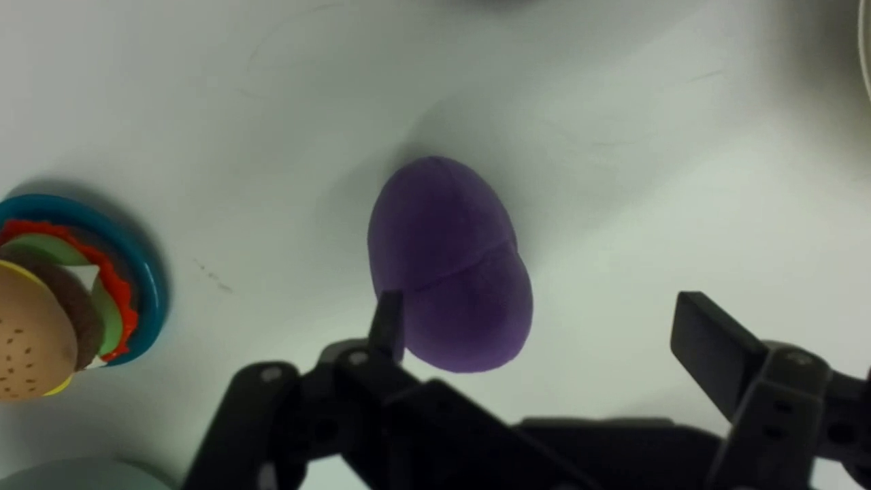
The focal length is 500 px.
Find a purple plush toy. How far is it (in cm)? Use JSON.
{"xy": [452, 266], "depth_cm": 17.6}
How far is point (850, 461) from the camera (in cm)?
11.4
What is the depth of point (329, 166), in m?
0.231
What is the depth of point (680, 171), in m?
0.217
